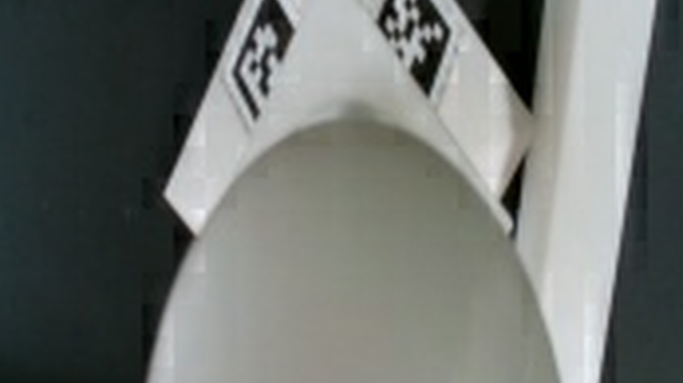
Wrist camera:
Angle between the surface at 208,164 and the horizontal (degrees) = 29
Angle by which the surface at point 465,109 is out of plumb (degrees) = 72
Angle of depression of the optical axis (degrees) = 77
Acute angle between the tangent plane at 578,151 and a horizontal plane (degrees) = 2
